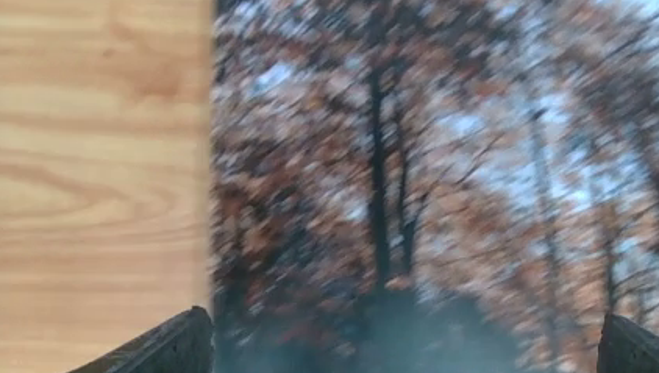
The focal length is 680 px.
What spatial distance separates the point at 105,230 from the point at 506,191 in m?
0.20

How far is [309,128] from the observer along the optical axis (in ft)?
1.07

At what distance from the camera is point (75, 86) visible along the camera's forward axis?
13.24 inches

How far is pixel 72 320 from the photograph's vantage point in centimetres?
33.0

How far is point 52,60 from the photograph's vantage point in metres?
0.34

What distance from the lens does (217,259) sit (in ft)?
1.07

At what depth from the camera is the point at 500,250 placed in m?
0.33

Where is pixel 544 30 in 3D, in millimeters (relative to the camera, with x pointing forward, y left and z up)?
(344, -111, 80)

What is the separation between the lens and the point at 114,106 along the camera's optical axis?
13.25 inches

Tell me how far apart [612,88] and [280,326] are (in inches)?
8.24

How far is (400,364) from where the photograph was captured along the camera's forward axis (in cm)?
31.7

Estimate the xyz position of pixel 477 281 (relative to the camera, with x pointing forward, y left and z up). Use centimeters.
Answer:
(32.6, -7.3, -4.7)

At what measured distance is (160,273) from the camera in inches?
13.11

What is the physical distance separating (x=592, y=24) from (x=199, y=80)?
20.2 centimetres

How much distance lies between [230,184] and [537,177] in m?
0.15

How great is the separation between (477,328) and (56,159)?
215mm

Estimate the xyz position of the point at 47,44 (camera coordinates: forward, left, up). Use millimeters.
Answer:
(337, 129, 65)

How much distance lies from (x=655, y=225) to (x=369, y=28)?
0.588ft
